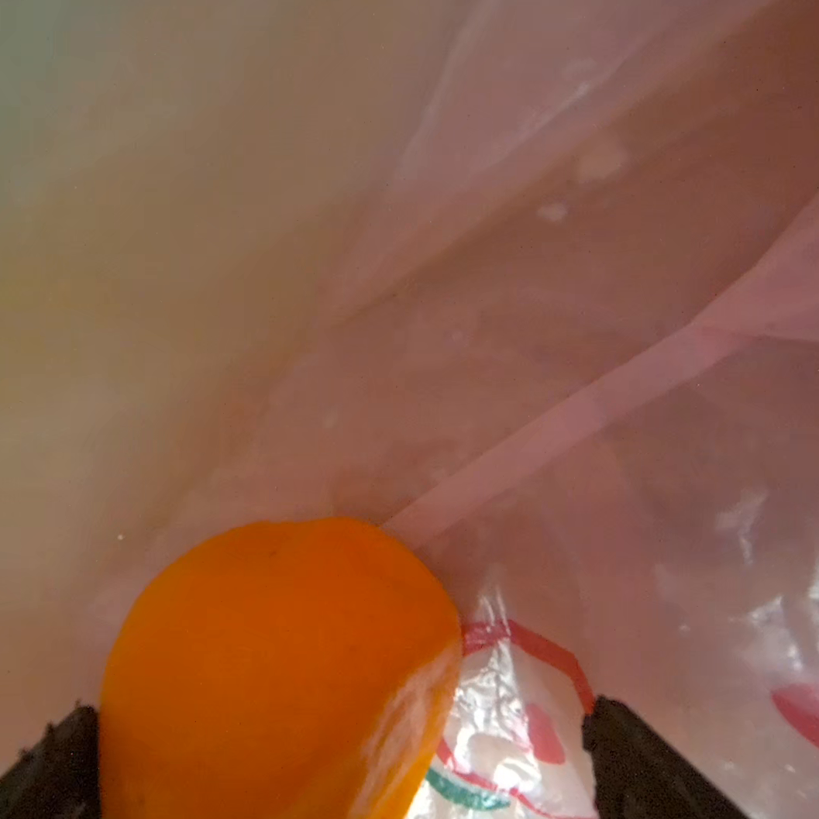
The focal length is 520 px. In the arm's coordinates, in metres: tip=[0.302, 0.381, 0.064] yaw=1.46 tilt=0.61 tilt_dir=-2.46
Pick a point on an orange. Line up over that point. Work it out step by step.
Orange: at (276, 707)
Going straight down, the gripper lands at: (344, 728)
Offset right in the picture ≈ -0.008 m
Offset up in the picture ≈ 0.007 m
Picture right, in the arm's axes = (cos(yaw), sin(yaw)) = (cos(1.46), sin(1.46)) = (0.111, 0.994)
Picture up, in the arm's axes = (-sin(yaw), cos(yaw)) = (-0.994, 0.111)
Move = offset right × picture right + offset up × picture up = -0.008 × (0.111, 0.994) + 0.007 × (-0.994, 0.111) = (-0.008, -0.007) m
Target = tip + move = (0.302, 0.381) + (-0.008, -0.007) = (0.294, 0.374) m
Length of the move = √((-0.008)² + (-0.007)²) = 0.011 m
Lined up before moving (within 0.02 m)? 0.011 < 0.02, so yes
